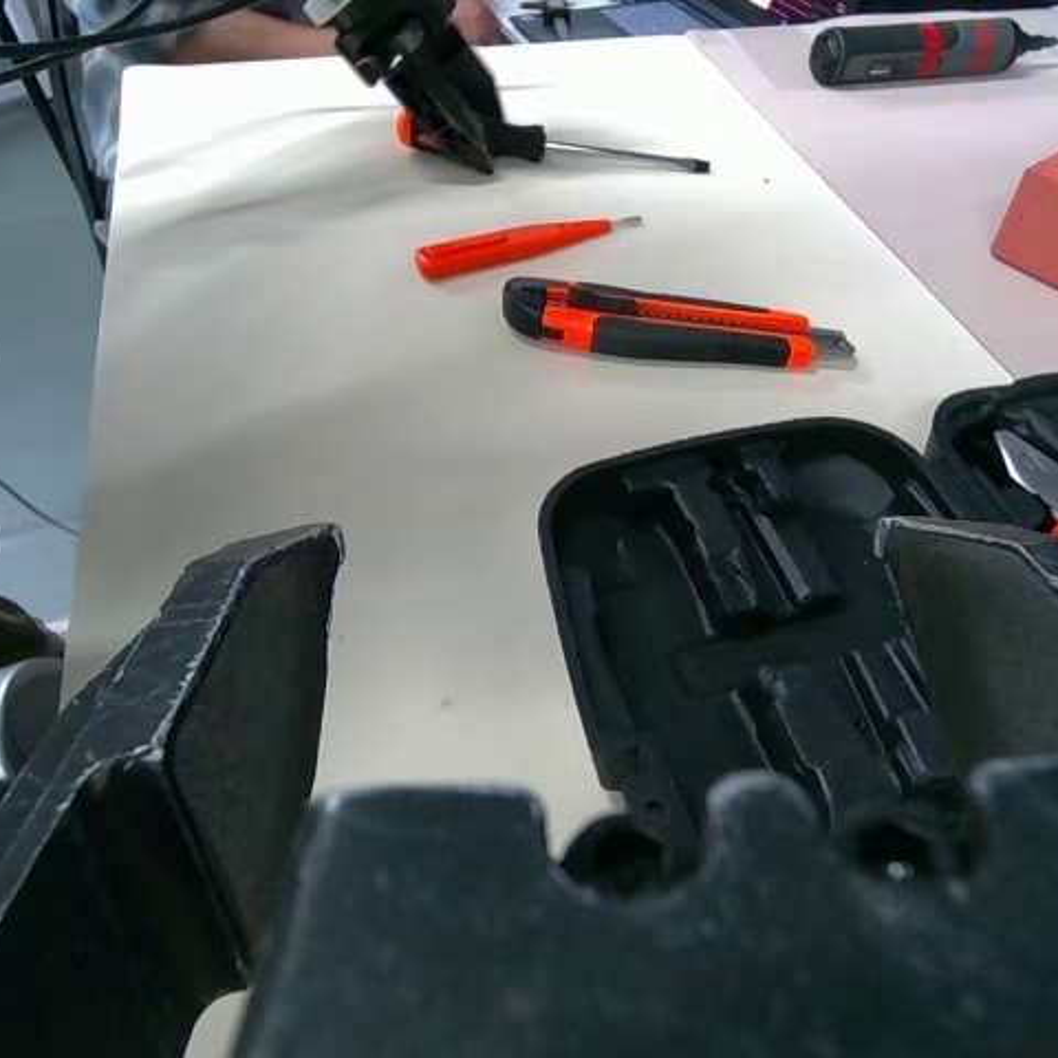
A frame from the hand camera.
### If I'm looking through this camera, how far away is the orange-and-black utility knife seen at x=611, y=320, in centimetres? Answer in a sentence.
The range from the camera to the orange-and-black utility knife seen at x=611, y=320 is 35.6 centimetres.

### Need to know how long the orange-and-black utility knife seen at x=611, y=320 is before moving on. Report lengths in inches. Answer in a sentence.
At its longest, the orange-and-black utility knife seen at x=611, y=320 measures roughly 5.7 inches.

